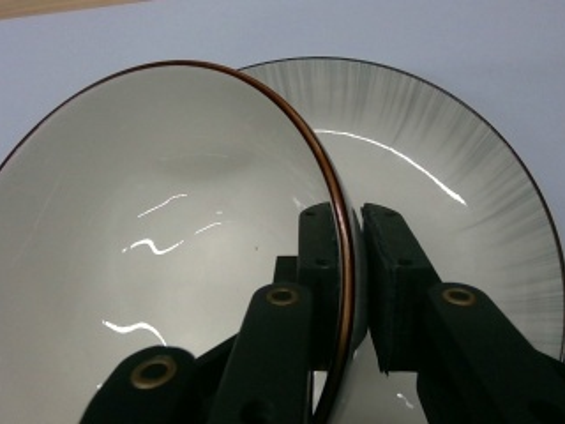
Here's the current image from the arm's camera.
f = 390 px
<question>Does the photo show a streaked grey plate? (yes/no)</question>
<answer>Yes</answer>
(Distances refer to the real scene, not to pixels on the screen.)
<question>Measure the point at column 465, row 193 to the point at column 322, row 131, straight line.</question>
<answer>Roughly 6.6 cm</answer>
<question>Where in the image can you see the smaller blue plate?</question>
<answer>I can't answer that: there isn't a smaller blue plate in the photo.</answer>
<question>How far apart are the point at column 392, row 121 and the point at column 376, row 147 in real space, point to point?</question>
<answer>Roughly 1.3 cm</answer>
